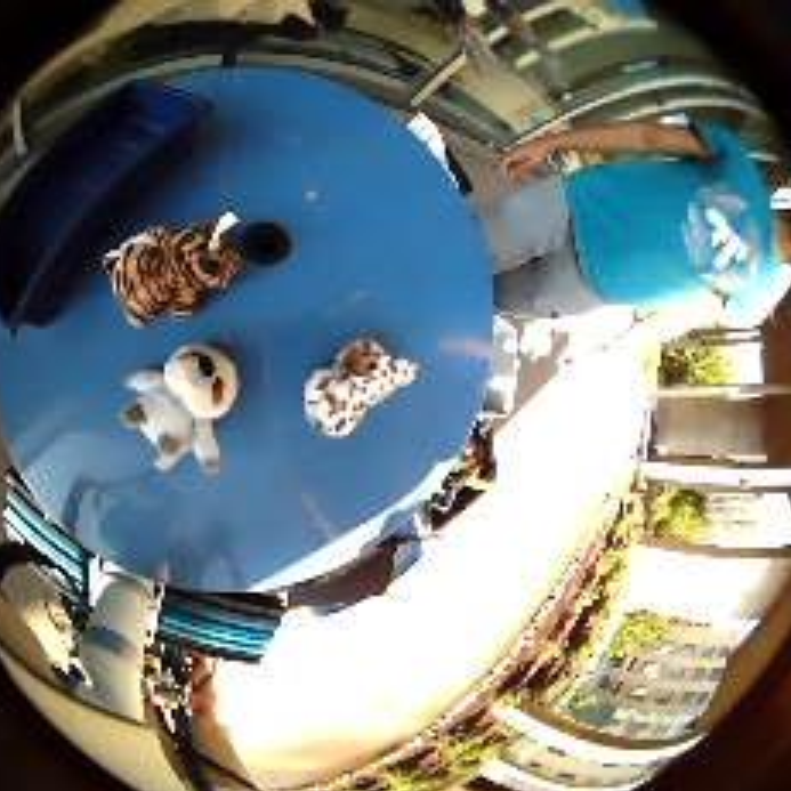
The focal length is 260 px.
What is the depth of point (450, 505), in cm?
116.8
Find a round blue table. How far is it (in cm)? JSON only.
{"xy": [374, 224], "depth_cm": 43.7}
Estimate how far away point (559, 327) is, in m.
2.413
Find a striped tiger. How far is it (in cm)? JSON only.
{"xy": [169, 268], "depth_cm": 22.4}
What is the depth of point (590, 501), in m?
3.311
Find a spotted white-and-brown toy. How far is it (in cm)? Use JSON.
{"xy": [357, 385], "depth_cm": 33.7}
